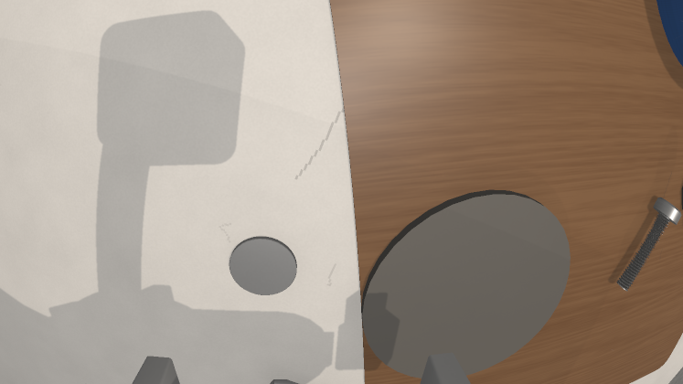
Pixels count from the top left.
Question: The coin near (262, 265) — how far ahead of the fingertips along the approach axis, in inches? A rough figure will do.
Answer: 2 inches

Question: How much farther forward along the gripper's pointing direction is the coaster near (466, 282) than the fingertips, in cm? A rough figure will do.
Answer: 4 centimeters

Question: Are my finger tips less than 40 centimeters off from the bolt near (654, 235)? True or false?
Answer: True

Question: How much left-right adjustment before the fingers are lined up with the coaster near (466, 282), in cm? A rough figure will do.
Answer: 6 centimeters to the right

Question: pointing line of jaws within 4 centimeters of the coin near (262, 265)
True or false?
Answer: True

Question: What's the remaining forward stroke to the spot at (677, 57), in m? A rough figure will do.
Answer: 0.04 meters

